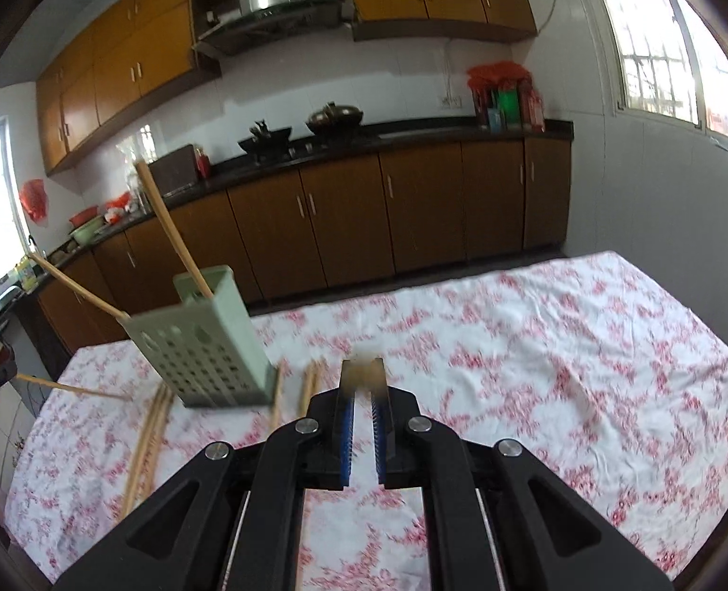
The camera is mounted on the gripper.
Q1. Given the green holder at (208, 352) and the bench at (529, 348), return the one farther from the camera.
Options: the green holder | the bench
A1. the bench

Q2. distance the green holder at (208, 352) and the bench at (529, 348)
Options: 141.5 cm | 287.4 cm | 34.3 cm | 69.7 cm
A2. 34.3 cm

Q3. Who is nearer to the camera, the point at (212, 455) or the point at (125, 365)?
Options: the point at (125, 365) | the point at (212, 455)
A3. the point at (212, 455)

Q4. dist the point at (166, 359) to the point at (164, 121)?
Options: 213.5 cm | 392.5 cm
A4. 213.5 cm

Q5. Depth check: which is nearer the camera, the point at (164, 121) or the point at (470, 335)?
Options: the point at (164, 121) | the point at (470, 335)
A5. the point at (470, 335)

